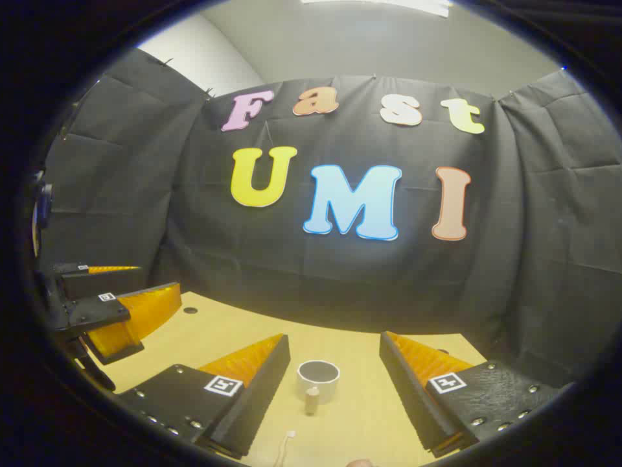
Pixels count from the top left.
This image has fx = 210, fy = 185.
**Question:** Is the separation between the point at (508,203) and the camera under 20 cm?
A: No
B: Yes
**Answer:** A

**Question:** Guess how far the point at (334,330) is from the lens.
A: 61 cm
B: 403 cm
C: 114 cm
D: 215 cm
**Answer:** A

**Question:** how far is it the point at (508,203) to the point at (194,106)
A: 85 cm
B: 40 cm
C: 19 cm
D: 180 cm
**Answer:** D

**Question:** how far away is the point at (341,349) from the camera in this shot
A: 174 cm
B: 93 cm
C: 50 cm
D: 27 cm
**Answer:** C

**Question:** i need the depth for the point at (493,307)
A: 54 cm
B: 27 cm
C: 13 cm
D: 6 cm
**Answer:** A

